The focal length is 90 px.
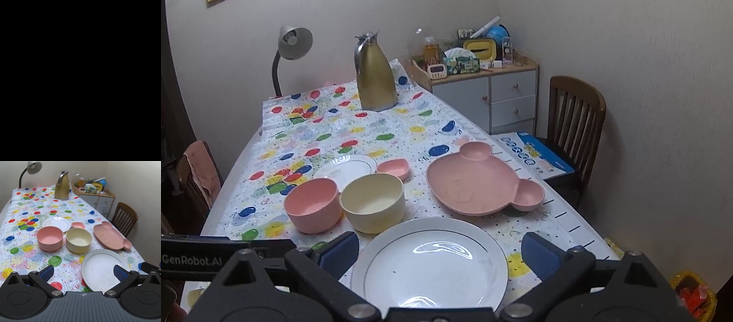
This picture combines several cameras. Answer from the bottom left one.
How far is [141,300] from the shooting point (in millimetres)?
42

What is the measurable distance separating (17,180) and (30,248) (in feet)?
3.28

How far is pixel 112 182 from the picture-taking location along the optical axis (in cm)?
116.7

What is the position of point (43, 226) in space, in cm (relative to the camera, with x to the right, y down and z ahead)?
(-19.5, -8.0, 45.7)

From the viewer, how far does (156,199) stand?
699 mm

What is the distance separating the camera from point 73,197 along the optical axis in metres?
0.87

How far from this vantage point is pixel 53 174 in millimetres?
915

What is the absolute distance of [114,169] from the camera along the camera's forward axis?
1.04 meters

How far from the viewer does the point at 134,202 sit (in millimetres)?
977

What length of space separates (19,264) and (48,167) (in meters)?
1.13

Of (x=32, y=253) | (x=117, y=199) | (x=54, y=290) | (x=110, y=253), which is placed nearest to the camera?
(x=54, y=290)

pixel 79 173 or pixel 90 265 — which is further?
pixel 79 173

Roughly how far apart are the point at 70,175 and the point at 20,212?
877 millimetres

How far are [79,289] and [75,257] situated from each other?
0.445 ft

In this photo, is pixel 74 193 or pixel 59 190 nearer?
pixel 59 190

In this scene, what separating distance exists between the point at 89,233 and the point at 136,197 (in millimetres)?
995

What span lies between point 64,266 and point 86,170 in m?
1.34

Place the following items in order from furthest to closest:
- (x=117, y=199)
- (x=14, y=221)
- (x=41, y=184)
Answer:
(x=117, y=199)
(x=41, y=184)
(x=14, y=221)

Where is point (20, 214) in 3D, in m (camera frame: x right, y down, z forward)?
(-0.422, -0.192, 0.527)

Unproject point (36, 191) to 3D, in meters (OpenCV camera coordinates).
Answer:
(-0.474, -0.542, 0.809)

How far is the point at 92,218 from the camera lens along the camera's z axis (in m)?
0.63

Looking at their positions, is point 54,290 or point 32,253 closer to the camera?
point 54,290

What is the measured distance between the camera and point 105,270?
13.64 inches
